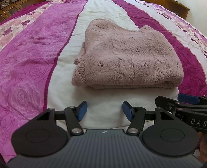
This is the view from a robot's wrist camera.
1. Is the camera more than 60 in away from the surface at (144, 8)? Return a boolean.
False
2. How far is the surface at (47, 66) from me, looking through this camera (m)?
About 0.188 m.
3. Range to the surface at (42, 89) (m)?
About 0.155 m.
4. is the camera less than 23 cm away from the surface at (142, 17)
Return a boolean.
False
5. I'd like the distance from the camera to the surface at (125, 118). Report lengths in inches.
About 5.8 in.
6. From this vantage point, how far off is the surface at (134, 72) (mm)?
About 143 mm.
